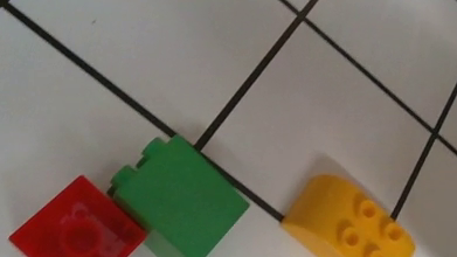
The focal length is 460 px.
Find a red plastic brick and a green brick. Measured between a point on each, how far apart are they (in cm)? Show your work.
Red plastic brick: pixel (80, 236), depth ≈ 15.7 cm
Green brick: pixel (175, 195), depth ≈ 16.5 cm
Gap in the image plane ≈ 3.4 cm
Depth gap = 16.5 − 15.7 = 0.8 cm
Straight-line distance = √(gap in the image plane² + depth gap²) = √(3.4² + 0.8²) = 3.5 cm
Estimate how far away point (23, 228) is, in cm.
15.0
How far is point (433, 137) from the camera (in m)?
0.262
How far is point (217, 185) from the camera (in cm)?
17.2
